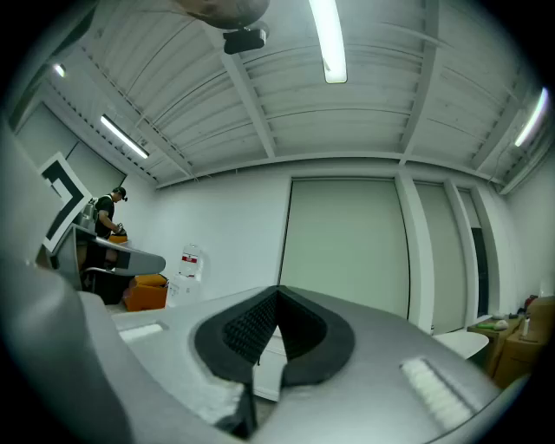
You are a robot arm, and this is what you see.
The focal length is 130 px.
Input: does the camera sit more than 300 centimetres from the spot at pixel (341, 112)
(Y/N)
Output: N
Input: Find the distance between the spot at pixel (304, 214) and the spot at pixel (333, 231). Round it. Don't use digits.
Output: Forty-one centimetres
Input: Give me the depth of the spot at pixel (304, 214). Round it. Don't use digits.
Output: One hundred sixty-four centimetres
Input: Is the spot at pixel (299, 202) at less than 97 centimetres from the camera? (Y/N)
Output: N
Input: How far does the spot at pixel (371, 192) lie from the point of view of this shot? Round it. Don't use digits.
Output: One hundred fifty centimetres
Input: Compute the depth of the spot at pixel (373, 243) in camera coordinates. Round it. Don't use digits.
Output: One hundred twenty-eight centimetres
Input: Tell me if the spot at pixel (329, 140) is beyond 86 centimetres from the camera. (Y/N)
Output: Y
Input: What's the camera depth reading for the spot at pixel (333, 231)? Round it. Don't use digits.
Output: One hundred forty-six centimetres
